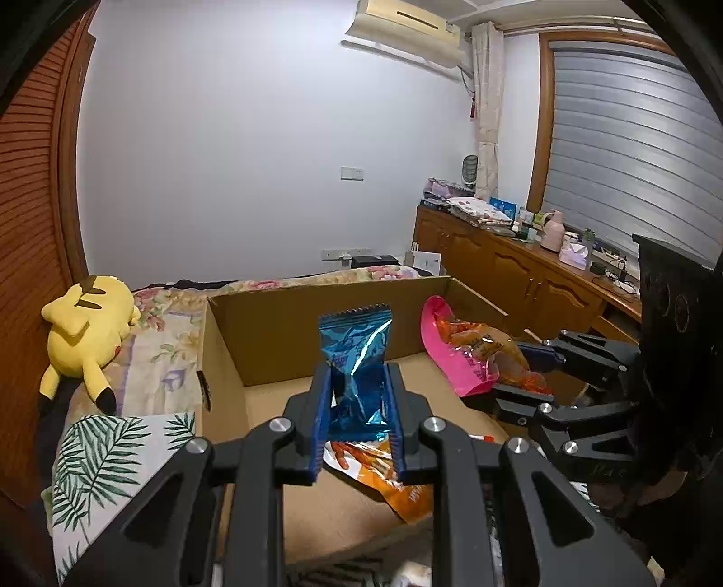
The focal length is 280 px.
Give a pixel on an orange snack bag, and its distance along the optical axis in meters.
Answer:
(389, 479), 0.215 meters

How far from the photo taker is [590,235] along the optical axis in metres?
1.135

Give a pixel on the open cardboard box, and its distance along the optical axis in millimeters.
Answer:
[289,325], 295 millimeters

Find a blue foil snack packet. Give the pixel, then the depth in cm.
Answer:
(357, 357), 11.6 cm

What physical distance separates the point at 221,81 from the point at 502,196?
2.070 metres

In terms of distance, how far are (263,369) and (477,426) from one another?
0.264m

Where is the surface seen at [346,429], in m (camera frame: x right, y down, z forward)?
(-0.005, 0.054, 0.108)

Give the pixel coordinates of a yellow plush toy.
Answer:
[86,334]

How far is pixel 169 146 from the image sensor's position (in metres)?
1.181

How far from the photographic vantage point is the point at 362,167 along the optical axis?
1799 millimetres

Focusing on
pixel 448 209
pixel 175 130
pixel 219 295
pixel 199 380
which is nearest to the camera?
pixel 199 380

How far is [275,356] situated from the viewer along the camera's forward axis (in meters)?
0.304

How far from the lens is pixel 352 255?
211.6 centimetres

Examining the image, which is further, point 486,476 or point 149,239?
point 149,239

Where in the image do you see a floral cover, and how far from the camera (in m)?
(154, 343), 0.680 m

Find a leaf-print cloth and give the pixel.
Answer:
(100, 461)

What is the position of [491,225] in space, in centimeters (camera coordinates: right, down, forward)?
(81.9, -46.3, 154.1)

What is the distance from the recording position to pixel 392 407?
0.093 metres

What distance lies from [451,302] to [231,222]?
1.640 meters

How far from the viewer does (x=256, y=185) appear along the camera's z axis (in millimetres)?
1562

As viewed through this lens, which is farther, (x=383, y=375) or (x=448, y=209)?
(x=448, y=209)

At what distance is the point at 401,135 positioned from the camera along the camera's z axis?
69.94 inches

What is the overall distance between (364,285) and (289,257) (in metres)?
1.696
